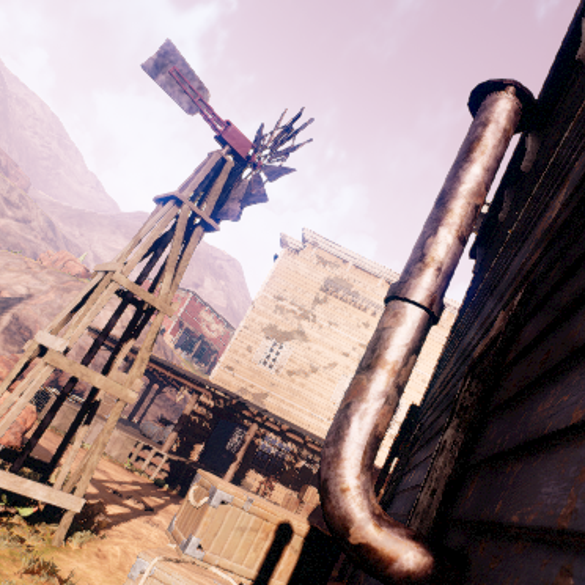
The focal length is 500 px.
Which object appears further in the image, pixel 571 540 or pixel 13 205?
pixel 13 205

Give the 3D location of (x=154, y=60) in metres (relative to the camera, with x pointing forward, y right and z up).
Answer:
(8.66, -2.23, 3.83)

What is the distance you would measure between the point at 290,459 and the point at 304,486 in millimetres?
1768

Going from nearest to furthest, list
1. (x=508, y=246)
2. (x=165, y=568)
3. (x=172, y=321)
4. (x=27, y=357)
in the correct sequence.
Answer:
1. (x=508, y=246)
2. (x=165, y=568)
3. (x=27, y=357)
4. (x=172, y=321)

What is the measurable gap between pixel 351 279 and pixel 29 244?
60055mm

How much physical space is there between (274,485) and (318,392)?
174 inches

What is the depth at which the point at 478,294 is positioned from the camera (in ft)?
18.4

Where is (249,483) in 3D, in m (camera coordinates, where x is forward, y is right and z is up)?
(21.43, -1.76, -8.17)

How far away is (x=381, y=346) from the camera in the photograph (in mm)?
1607

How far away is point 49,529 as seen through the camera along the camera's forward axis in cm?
751

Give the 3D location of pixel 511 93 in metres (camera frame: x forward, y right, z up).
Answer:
(2.03, 0.91, 0.82)

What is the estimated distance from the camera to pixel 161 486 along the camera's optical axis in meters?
17.0

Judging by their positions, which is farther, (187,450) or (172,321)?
(172,321)

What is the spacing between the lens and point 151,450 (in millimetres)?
18051

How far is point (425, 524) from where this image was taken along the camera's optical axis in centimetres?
266

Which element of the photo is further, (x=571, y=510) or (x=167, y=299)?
(x=167, y=299)

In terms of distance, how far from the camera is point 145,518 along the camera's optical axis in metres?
11.4

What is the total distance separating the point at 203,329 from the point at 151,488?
42.7m

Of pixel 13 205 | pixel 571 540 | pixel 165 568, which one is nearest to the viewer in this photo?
pixel 571 540

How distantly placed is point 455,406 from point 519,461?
170 cm

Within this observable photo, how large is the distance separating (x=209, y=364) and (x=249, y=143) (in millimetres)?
49997

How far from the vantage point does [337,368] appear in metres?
23.2

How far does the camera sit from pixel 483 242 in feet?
28.4
